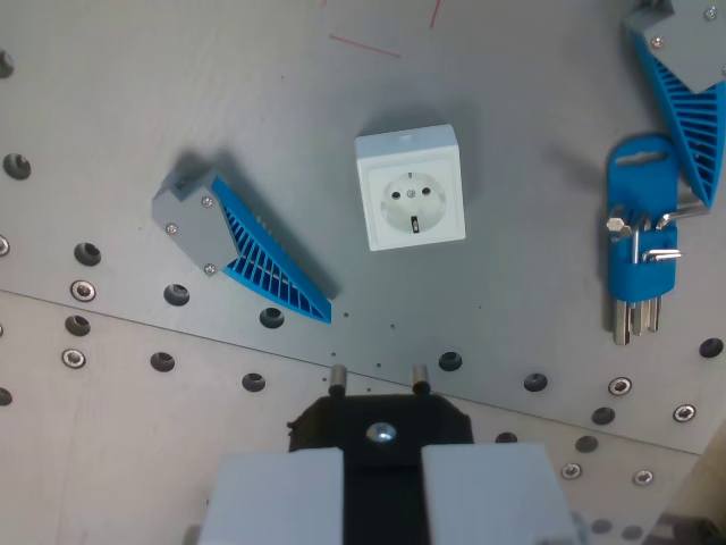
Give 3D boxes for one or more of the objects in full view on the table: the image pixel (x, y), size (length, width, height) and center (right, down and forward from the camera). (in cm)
- white power socket: [411, 185], [6.2, 5.9, 5.0], [2.9, -5.6, 43.7] cm
- blue ribbed plastic finger: [262, 266], [11.6, 3.6, 3.4], [-6.7, -1.0, 46.7] cm

